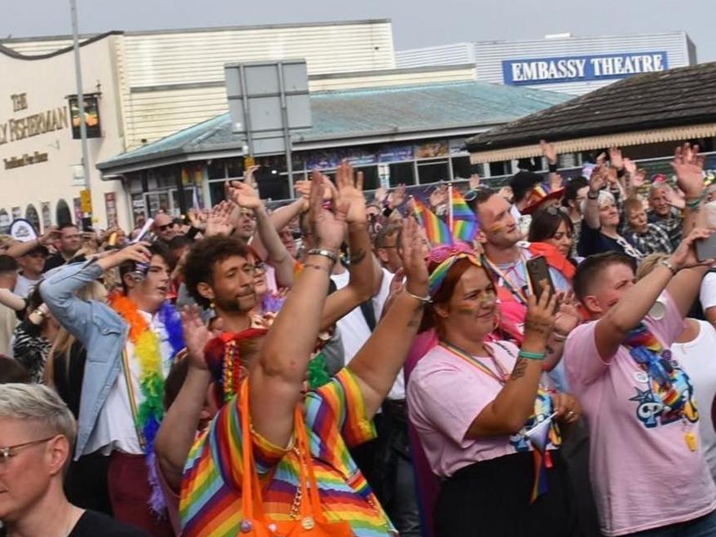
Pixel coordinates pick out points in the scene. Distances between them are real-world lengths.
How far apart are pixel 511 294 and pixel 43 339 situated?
12.7ft

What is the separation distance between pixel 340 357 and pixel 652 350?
1.69 meters

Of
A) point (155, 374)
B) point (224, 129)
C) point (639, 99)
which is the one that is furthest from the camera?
point (224, 129)

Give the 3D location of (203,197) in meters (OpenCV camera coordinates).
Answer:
(-4.39, -2.01, 45.28)

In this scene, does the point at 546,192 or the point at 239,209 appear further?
the point at 546,192

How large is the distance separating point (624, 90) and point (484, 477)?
1093 inches

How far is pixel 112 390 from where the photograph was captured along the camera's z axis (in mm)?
7521

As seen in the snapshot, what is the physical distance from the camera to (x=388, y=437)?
328 inches

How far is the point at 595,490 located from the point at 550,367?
1.04 metres

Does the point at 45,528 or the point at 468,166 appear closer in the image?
the point at 45,528

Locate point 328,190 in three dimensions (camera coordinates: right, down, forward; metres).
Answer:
(-0.11, -0.29, 5.85)

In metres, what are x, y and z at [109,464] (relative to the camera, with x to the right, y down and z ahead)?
(-1.17, 0.93, 7.47)

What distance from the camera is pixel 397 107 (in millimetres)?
48113

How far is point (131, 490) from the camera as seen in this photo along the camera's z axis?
23.7ft

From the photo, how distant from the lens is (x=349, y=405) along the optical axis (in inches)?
187

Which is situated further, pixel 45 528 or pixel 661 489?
pixel 661 489

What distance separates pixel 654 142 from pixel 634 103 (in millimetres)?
2129

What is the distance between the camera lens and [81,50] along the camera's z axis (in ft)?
179

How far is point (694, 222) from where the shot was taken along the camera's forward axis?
6294 mm

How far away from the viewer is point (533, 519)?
5140 mm

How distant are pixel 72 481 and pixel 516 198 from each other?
6.16 m

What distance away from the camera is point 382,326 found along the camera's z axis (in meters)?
4.97

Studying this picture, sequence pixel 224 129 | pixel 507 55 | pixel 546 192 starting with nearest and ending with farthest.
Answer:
pixel 546 192 → pixel 224 129 → pixel 507 55
